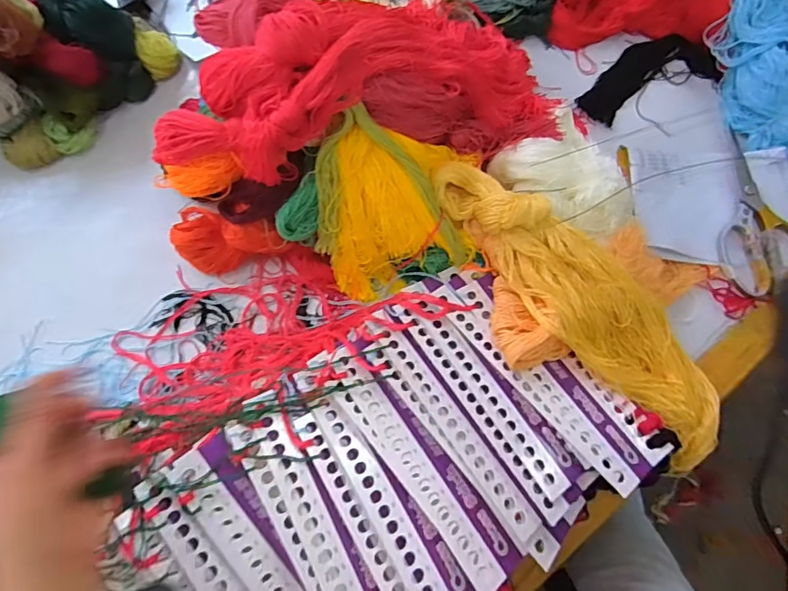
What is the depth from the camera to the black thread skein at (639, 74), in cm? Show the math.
Opposite edges: (576, 106), (709, 50)
Real size across the line of sight ≈ 19.5 cm
Size in pixels = √((709 − 576)² + (106 − 50)²) = 144 px
Focal length ≈ 480 px
Depth = focal length × real size / size in pixels = 480 × 19.5 / 144 = 65.0 cm
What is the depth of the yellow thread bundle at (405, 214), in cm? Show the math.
Opposite edges: (362, 103), (362, 302)
Real size across the line of sight ≈ 22.3 cm
Size in pixels = 302 − 103 = 199 px
Depth = focal length × real size / size in pixels = 480 × 22.3 / 199 = 53.8 cm
